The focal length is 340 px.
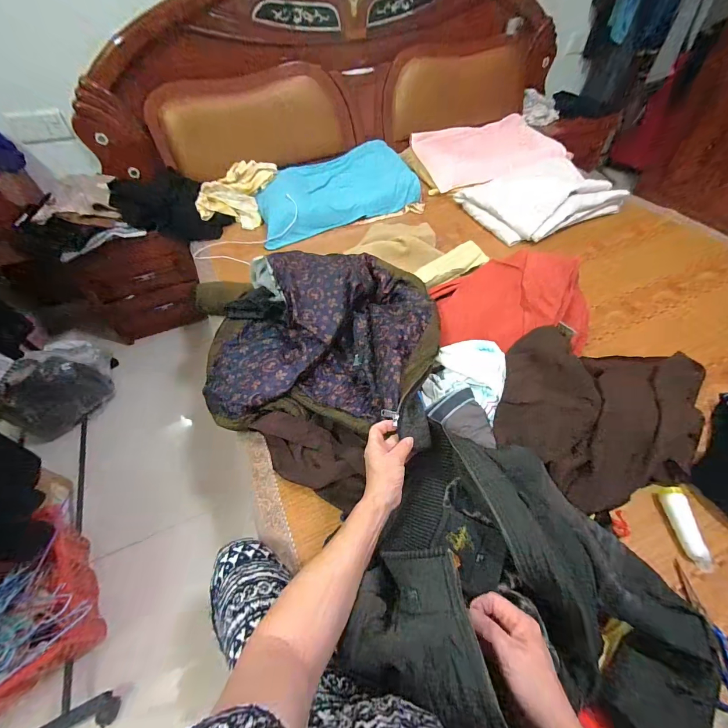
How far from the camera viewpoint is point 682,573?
1.935 ft

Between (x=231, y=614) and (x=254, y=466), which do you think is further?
(x=254, y=466)

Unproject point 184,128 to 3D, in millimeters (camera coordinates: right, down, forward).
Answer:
(-718, -942, 1355)

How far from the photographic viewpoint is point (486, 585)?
17.70 inches

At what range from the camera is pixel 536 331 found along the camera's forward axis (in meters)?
0.752

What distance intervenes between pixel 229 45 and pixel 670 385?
1.806 metres

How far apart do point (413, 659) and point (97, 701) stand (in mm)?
935

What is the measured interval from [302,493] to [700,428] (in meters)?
0.838

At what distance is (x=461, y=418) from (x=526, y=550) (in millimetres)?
279

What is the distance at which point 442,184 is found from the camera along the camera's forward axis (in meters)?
1.517

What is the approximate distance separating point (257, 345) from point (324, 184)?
833 millimetres

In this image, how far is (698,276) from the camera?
3.535 ft

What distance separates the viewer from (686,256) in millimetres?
1117

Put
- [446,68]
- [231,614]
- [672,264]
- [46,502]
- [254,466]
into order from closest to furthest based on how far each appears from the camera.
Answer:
[231,614]
[254,466]
[46,502]
[672,264]
[446,68]

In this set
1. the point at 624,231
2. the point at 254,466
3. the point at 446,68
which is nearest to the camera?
the point at 254,466

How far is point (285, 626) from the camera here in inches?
13.79

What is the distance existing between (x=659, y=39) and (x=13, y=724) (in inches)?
128.88

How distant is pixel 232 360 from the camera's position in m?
0.873

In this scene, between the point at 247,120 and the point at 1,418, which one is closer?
the point at 1,418

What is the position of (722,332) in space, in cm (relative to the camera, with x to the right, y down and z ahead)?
(104.4, -9.2, 98.6)

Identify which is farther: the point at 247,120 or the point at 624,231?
the point at 247,120

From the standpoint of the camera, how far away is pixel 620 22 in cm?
163.4

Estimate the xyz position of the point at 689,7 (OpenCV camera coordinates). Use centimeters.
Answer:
(138.7, -151.5, 144.0)
